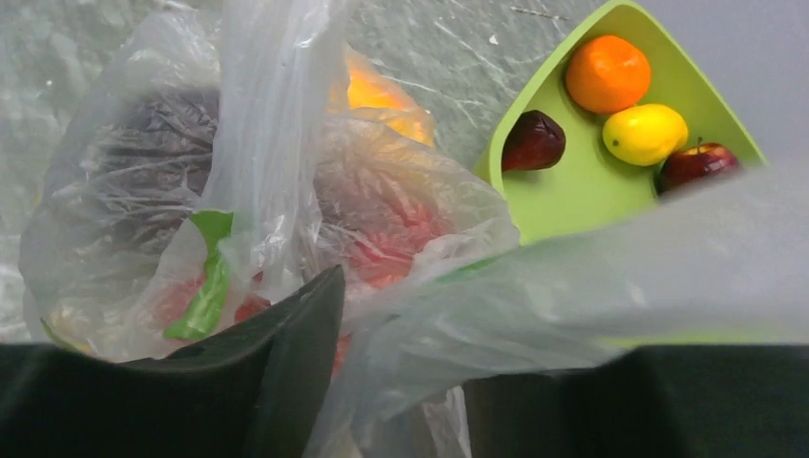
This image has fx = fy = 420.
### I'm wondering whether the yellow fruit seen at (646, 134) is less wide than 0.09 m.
yep

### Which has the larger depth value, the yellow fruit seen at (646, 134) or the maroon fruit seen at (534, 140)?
the yellow fruit

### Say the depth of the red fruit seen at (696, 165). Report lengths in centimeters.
roughly 42.0 cm

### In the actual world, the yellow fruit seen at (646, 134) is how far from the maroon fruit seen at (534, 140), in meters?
roughly 0.153 m

